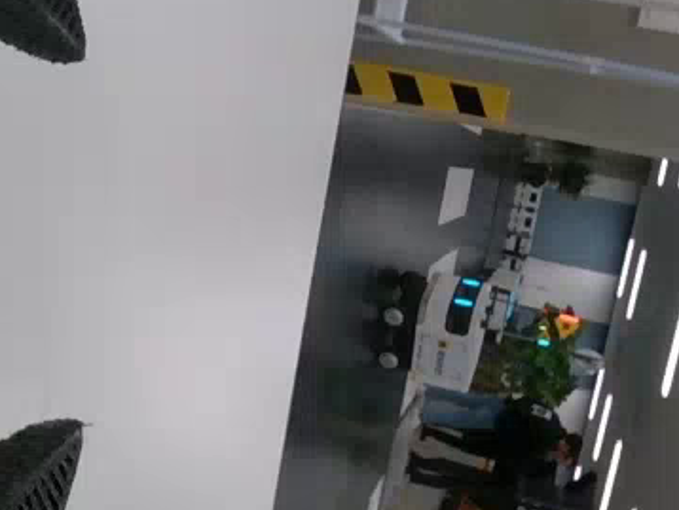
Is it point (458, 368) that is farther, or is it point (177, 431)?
point (458, 368)

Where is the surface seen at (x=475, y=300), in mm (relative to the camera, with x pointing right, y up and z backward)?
(899, -300, -4903)

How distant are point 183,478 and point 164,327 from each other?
4.78 inches

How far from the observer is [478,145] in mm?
8410

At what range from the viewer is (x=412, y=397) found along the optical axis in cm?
742.8

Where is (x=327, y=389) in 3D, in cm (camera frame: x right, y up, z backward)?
(-6.5, -75.3, -420.1)

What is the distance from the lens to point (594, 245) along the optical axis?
36.613ft

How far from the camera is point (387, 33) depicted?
1.972m

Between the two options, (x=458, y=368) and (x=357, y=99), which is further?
(x=458, y=368)

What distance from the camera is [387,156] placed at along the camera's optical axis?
444.8 cm

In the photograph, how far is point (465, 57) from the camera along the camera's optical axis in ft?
6.960

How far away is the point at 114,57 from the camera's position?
0.313 meters

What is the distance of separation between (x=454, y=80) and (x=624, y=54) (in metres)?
0.475

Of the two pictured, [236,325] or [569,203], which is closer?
[236,325]

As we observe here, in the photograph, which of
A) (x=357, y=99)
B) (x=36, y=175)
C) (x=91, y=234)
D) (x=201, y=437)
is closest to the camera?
(x=36, y=175)

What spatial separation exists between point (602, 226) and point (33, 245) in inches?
454.88

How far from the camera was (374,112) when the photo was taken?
12.932ft

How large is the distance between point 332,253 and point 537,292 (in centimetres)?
822.6

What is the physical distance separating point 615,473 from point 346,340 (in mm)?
5958

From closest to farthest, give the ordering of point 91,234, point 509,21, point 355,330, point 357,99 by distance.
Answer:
point 91,234
point 509,21
point 357,99
point 355,330

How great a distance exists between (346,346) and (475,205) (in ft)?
17.173

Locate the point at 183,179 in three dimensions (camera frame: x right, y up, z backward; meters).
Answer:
(-0.081, 0.040, -0.391)

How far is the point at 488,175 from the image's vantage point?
32.675ft
